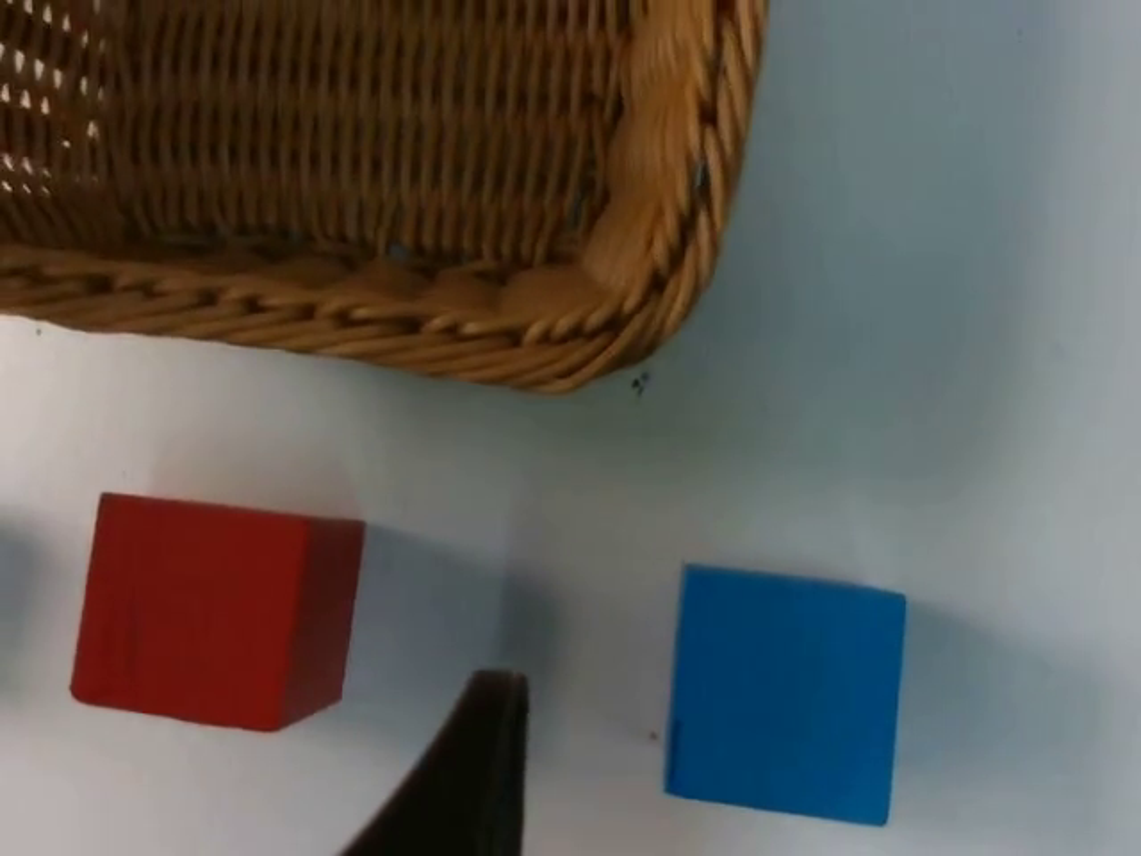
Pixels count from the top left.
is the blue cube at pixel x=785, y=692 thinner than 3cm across Nope.
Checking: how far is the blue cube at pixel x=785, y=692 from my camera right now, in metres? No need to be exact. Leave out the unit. 0.24
